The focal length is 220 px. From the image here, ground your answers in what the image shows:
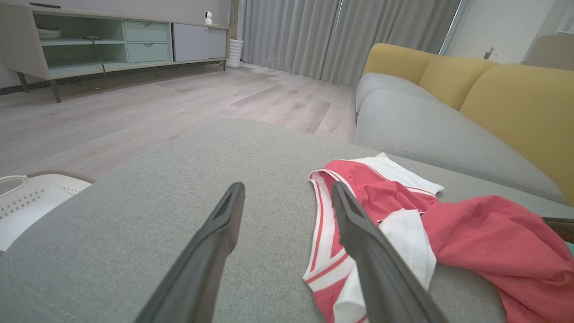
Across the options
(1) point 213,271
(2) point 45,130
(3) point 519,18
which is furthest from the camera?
(3) point 519,18

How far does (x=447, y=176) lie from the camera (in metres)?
0.422

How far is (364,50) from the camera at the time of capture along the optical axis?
327.9 centimetres

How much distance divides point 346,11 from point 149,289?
3.933 m

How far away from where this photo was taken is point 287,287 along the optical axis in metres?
0.197

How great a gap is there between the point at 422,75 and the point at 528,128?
75.23 inches

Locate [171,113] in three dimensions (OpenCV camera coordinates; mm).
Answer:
(-756, -375, 1415)

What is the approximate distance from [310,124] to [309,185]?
1439mm

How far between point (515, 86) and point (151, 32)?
2.388 metres

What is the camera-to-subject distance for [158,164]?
1.064ft

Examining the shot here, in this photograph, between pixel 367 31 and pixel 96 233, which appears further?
pixel 367 31

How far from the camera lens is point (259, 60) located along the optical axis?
377.4 cm

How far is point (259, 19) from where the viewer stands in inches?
136.66

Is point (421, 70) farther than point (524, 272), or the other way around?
point (421, 70)

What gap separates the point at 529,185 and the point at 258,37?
395.8 cm

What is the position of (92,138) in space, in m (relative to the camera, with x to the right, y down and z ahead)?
(-0.940, -0.157, 1.019)

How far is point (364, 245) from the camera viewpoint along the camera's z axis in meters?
0.073

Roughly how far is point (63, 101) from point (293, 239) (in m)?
1.837

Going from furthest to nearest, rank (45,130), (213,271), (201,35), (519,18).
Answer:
(201,35) > (519,18) > (45,130) > (213,271)

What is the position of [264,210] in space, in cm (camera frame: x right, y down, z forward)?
(-2.8, 4.8, 26.4)

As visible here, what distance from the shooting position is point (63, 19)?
128.4cm

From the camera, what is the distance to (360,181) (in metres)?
0.314
